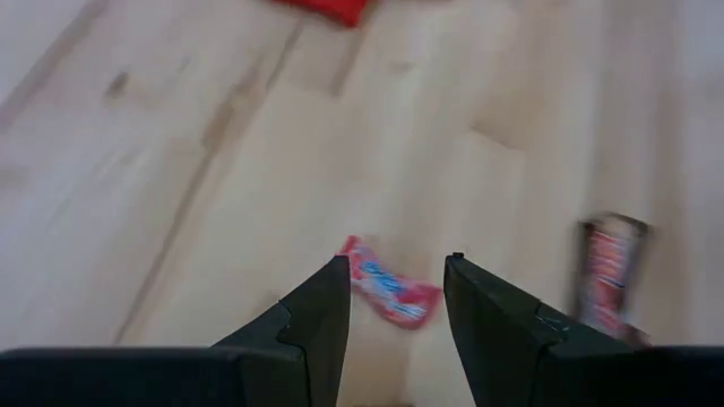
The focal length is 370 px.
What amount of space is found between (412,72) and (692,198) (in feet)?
0.726

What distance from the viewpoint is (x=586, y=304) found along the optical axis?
0.206 metres

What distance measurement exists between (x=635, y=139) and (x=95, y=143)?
0.361 meters

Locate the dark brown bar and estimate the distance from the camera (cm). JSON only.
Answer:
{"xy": [610, 275], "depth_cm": 20.4}

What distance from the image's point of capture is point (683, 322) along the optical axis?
0.749 ft

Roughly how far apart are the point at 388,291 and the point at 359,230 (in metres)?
0.041

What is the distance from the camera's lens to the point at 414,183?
0.754 feet

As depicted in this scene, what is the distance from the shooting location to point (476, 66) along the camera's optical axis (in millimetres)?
268

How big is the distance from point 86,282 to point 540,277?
25.2 cm

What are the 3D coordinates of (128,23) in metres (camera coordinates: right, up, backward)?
(-0.153, 0.119, -0.234)

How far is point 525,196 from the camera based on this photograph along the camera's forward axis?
0.240m

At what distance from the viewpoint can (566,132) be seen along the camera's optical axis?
0.859 ft

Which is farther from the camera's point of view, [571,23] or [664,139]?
[571,23]

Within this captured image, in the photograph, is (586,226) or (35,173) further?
(586,226)

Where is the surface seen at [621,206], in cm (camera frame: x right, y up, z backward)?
(17.6, 0.0, -24.9)

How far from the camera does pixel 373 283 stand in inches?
7.68

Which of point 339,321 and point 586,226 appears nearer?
point 339,321

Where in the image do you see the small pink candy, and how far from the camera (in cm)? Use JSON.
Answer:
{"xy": [391, 293], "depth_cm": 19.4}

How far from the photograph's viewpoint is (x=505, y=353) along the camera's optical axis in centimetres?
6.9
